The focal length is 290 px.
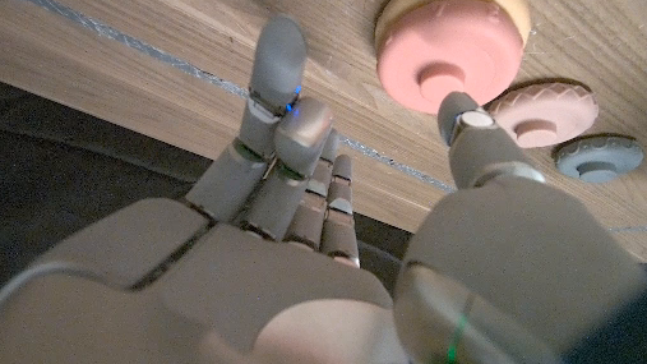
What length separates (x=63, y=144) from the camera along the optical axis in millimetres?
438

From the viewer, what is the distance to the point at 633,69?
0.183m

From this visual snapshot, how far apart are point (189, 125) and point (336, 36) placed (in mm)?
289

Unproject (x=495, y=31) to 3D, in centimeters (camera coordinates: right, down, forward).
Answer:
(8.9, -7.2, 14.4)

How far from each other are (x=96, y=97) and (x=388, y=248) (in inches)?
23.70

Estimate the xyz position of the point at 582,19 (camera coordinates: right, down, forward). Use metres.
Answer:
(0.151, -0.087, 0.162)

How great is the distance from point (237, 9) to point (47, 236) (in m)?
0.426

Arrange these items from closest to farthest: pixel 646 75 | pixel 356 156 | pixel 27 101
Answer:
pixel 646 75, pixel 356 156, pixel 27 101

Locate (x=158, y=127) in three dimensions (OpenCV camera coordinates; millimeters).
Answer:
(-255, -79, 443)

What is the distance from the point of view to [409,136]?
31.4cm

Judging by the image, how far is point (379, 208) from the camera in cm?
58.1

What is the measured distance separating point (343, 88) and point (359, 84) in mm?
16

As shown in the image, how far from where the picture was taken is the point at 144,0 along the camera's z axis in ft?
0.724

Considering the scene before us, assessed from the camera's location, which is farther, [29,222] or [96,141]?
[96,141]

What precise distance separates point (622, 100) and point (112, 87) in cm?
51.4

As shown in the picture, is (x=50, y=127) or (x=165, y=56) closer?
(x=165, y=56)

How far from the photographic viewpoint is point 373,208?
0.590m

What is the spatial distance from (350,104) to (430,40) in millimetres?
134

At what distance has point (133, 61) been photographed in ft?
0.986

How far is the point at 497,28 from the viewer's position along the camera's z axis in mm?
143

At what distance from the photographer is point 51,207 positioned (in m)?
0.417

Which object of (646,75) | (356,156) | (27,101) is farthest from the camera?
(27,101)

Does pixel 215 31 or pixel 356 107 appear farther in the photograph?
pixel 356 107
